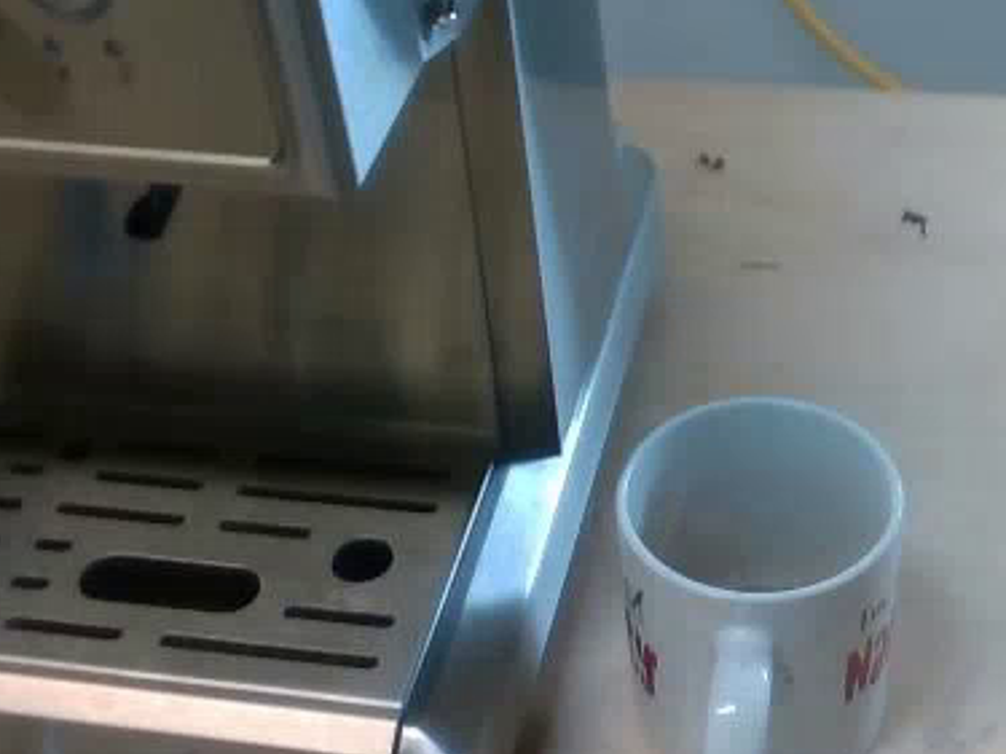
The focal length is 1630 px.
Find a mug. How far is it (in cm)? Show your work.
Position in the image: (757, 503)
Edge pixels: (631, 644), (890, 621)
Size in pixels = sqrt((890 - 631)^2 + (644 - 621)^2) = 260 px
True size: about 7.5 cm
Distance from the camera = focal length * true size / size in pixels = 1630 * 7.5 / 260 = 47.0 cm
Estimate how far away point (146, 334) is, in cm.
54.0
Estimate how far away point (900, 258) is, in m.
0.695
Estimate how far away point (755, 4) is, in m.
1.495
